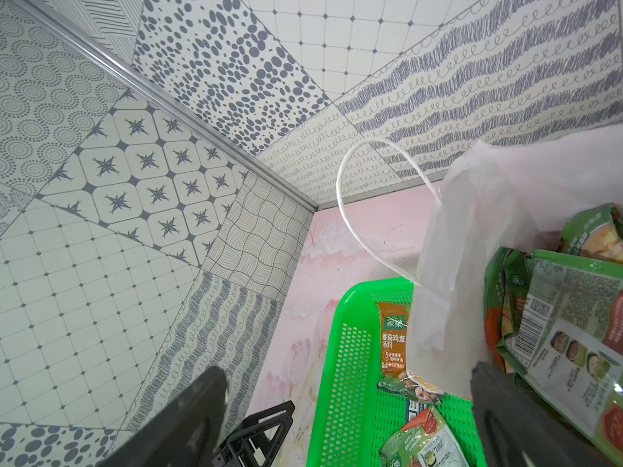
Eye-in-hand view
The horizontal and vertical correction to target the basket at <359, 415> is 2.4cm right and 38.6cm down.
Counting only the direction the gripper points, the basket at <359, 415> is ahead of the jaw tips by 20.8cm.
Seen from the camera, the packet at <614, 347> lies at a depth of 19.4cm.
Measured against the claw, the packet at <614, 347> lies right.
